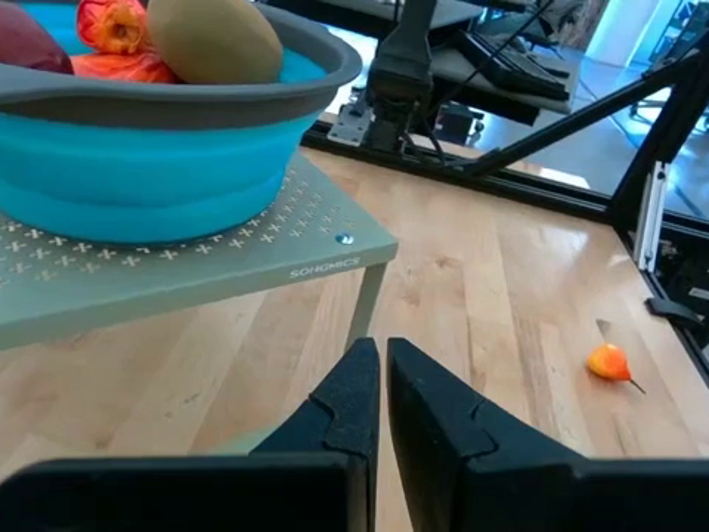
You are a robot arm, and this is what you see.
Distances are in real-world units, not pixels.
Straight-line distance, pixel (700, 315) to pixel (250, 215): 31 inches.
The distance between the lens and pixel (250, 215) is 9 inches.
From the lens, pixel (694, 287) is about 29 inches away.
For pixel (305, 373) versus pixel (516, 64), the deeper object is pixel (516, 64).
